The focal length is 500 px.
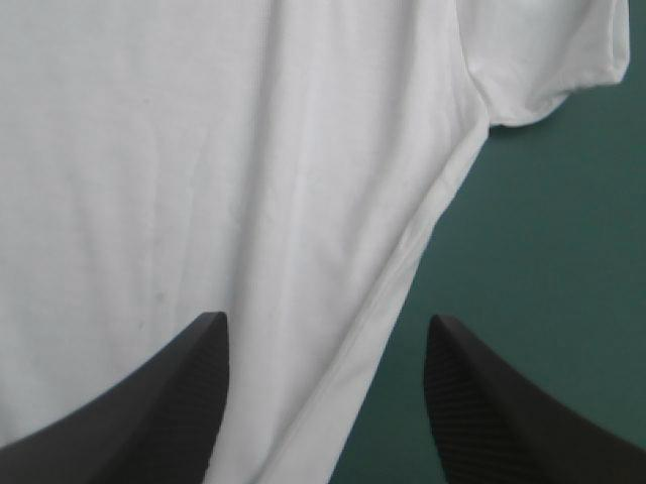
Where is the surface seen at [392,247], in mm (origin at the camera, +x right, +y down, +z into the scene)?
(34, 14, 242)

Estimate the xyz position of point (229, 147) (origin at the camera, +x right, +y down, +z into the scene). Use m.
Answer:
(-0.046, -0.036, 0.251)

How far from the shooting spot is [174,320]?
23.4 cm

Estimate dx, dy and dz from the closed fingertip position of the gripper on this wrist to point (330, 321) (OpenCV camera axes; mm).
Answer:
(3, 16, 113)

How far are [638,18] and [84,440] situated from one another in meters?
0.322

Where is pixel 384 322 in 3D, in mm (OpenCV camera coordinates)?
(29, 49, 236)

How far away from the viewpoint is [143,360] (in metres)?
0.229

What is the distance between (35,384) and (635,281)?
0.943 feet

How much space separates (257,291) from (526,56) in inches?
7.33

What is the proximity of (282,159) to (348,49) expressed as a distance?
0.070 m

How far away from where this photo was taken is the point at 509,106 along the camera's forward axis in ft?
0.855

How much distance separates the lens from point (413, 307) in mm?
242

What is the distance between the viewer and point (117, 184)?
9.68 inches

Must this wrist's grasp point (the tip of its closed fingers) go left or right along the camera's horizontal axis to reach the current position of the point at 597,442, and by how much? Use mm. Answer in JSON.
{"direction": "right", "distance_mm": 37}

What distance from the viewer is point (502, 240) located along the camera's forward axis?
248 millimetres

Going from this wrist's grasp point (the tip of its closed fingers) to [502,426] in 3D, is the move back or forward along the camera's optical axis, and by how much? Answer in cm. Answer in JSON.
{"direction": "back", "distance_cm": 4.6}

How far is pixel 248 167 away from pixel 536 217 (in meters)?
0.146

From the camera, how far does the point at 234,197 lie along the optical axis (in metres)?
0.246

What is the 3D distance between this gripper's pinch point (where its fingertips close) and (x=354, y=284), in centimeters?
11.6

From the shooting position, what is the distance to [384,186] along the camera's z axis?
0.249 m

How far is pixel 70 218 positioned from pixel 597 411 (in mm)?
267

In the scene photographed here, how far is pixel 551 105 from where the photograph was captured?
0.262 meters
